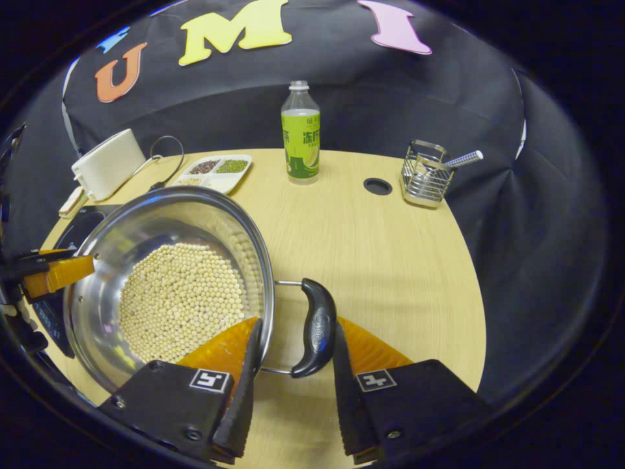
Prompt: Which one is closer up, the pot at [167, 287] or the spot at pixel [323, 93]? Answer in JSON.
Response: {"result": "pot at [167, 287]"}

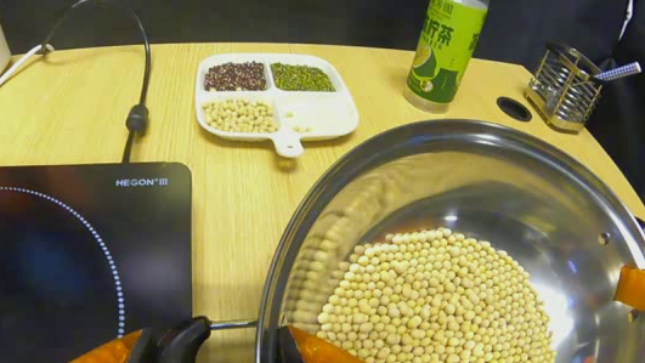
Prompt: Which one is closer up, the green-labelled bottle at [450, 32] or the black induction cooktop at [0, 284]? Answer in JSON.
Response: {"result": "black induction cooktop"}

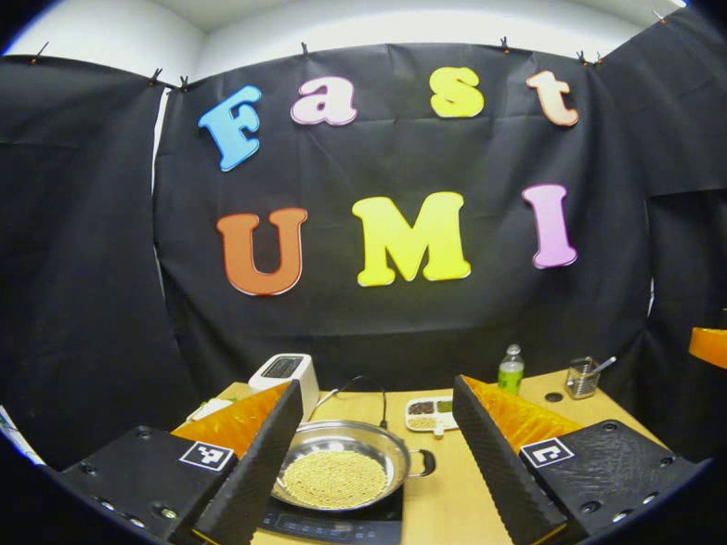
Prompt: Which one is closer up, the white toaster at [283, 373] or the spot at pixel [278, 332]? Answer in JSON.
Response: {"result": "white toaster at [283, 373]"}

